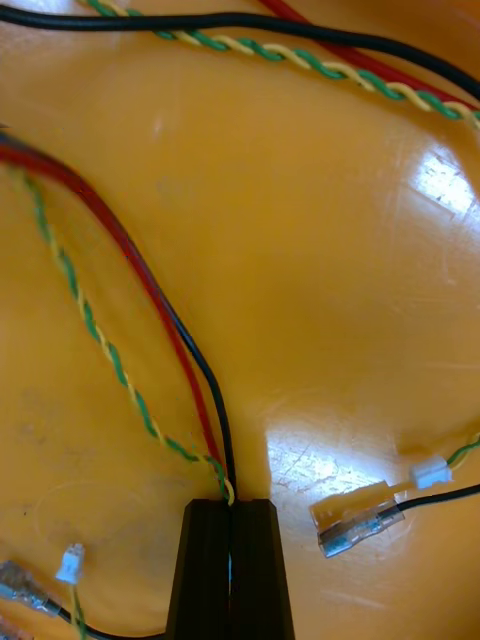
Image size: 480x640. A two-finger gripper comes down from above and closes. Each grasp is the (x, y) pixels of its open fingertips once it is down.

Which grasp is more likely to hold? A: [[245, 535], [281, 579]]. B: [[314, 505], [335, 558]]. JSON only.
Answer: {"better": "B", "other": "misses"}

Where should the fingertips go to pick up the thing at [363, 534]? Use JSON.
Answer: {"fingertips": [[328, 502], [357, 551]]}

